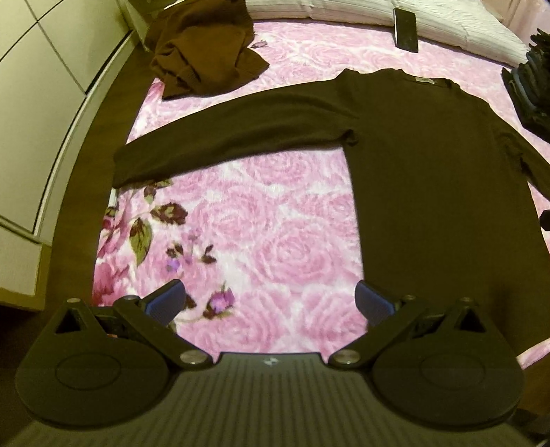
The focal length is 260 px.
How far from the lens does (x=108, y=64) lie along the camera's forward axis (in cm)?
112.2

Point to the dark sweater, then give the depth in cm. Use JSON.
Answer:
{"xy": [432, 178], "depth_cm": 39.6}

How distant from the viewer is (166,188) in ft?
1.35

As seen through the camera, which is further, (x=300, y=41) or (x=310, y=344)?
(x=300, y=41)

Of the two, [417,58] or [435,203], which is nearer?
[435,203]

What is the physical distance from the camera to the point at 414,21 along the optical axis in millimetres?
525

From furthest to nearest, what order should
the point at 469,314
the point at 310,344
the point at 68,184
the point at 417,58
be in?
the point at 68,184 > the point at 417,58 > the point at 310,344 > the point at 469,314

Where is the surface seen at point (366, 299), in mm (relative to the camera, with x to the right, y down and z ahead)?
(45, 37, 118)

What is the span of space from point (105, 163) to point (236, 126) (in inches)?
36.28

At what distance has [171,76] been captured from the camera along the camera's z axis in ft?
1.59

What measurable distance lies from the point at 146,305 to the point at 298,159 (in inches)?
14.47

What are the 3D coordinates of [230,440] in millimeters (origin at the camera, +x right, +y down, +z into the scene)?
(-8, 40, 35)

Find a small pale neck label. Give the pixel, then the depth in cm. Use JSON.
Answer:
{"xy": [425, 80], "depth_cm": 49.7}

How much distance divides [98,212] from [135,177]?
2.319 feet

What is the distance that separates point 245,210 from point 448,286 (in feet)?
1.10

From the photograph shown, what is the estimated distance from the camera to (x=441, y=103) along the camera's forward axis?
468mm

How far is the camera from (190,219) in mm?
388

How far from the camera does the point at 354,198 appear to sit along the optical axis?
39.1 centimetres

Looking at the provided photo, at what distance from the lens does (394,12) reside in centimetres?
52.3
